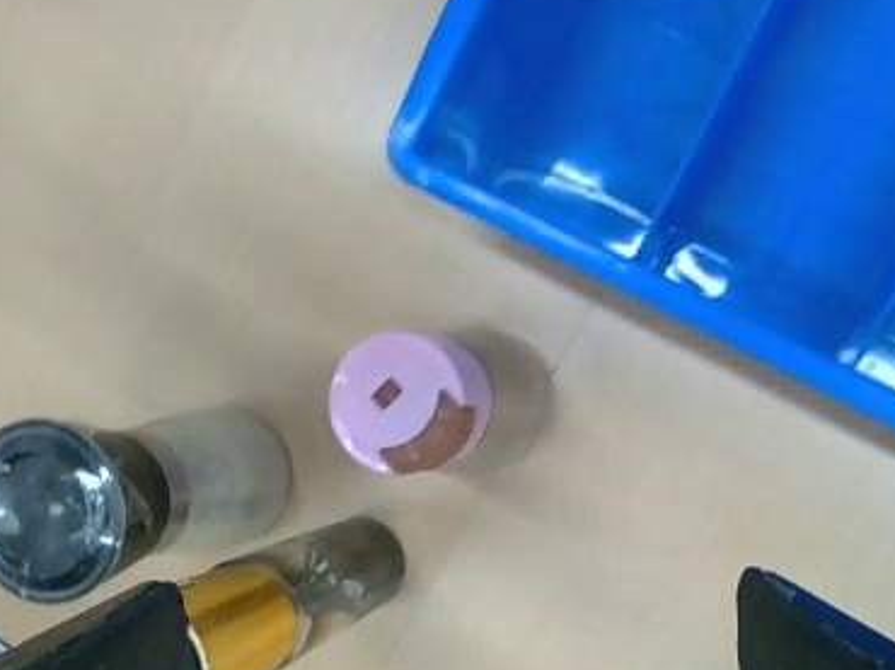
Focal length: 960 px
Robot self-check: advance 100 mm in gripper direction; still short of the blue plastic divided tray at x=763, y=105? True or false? True.
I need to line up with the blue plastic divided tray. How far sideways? 112 mm to the right.
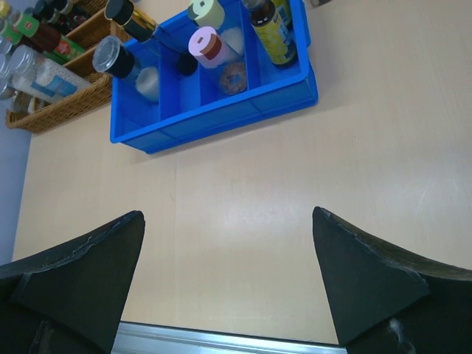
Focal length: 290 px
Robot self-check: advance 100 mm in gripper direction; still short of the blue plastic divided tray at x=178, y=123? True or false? True.
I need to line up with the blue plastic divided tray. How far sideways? 84 mm to the left.
